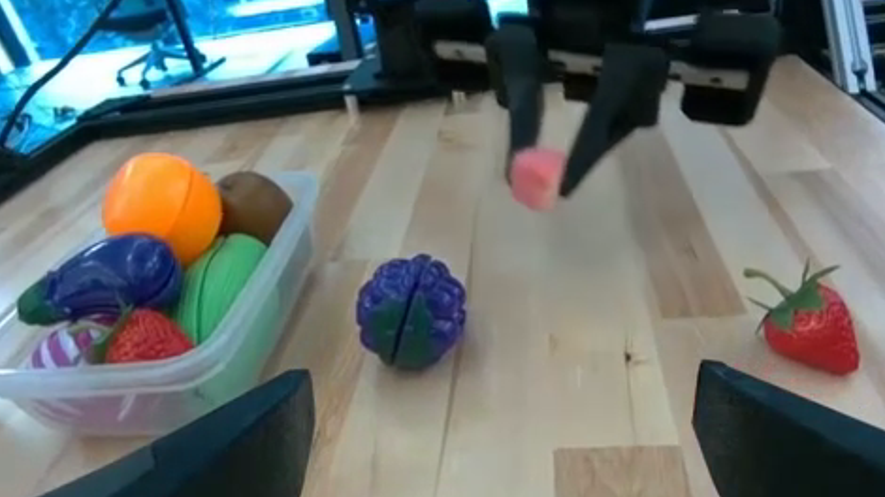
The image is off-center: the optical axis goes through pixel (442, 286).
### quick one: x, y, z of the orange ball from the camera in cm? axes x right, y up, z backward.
(-12.9, 4.2, -27.9)

